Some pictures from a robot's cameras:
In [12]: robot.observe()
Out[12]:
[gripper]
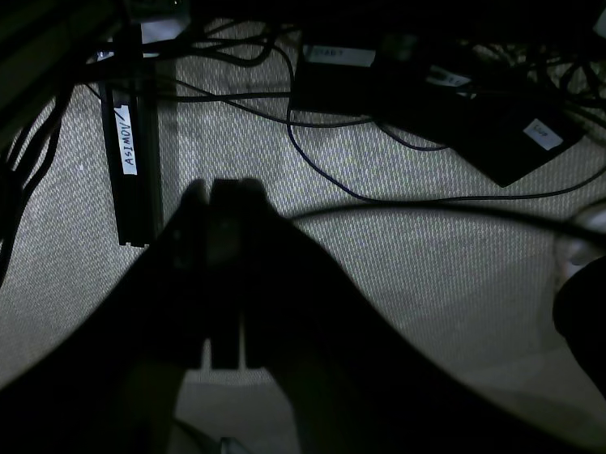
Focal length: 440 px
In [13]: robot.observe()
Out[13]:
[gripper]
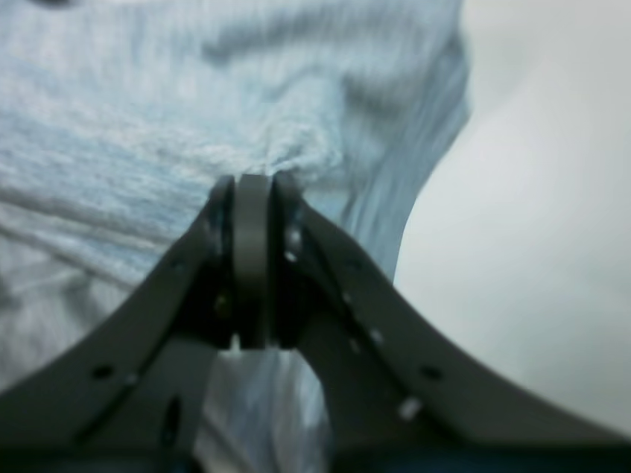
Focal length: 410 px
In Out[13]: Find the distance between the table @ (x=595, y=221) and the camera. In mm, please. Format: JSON {"estimate_mm": 232}
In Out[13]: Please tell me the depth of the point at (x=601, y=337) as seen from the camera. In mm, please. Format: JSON {"estimate_mm": 237}
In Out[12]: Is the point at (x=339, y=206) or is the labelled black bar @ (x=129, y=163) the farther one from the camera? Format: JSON {"estimate": "point at (x=339, y=206)"}
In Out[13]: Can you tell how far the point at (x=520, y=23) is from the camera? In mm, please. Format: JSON {"estimate_mm": 215}
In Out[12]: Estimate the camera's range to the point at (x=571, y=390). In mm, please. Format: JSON {"estimate_mm": 1008}
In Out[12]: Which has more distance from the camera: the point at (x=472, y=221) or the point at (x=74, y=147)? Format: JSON {"estimate": "point at (x=472, y=221)"}
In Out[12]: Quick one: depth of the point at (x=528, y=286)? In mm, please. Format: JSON {"estimate_mm": 823}
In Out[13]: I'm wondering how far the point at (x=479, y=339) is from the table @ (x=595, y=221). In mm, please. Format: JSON {"estimate_mm": 92}
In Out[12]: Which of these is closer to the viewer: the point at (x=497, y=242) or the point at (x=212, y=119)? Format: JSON {"estimate": "point at (x=212, y=119)"}
